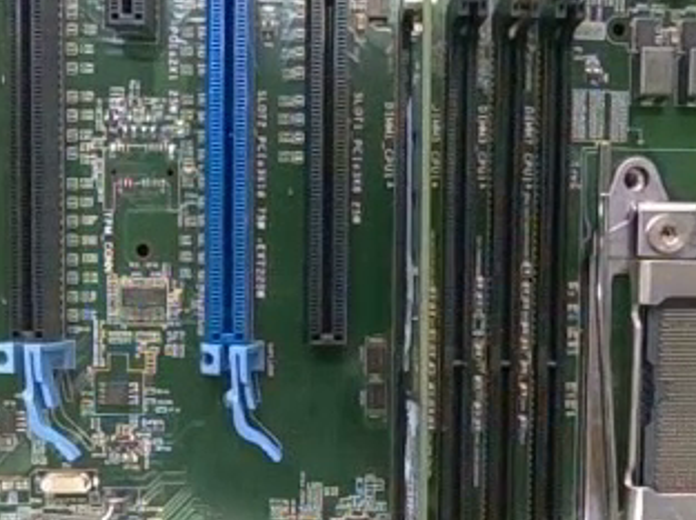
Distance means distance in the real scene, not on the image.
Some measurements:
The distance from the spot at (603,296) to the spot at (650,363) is 1.8 cm.
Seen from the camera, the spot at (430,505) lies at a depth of 18.8 cm.
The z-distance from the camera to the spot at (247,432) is 18.0 cm.
